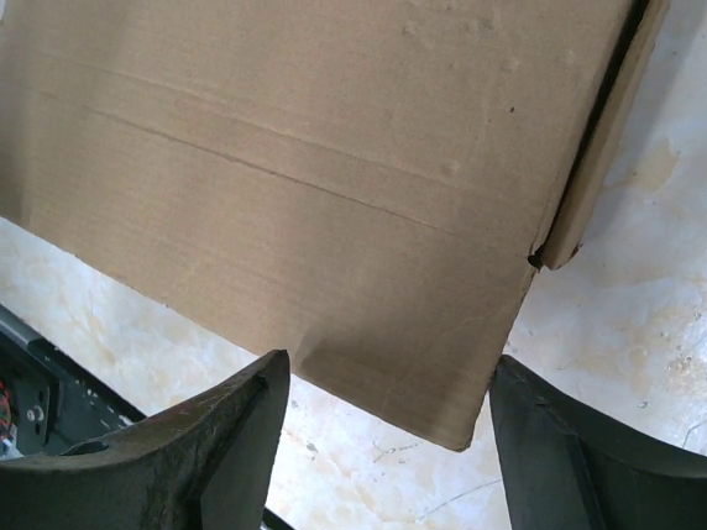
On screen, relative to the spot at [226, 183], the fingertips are lower.
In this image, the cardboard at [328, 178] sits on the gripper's left.
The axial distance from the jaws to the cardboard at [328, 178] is 0.043 m.
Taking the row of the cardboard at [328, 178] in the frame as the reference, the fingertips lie below it.
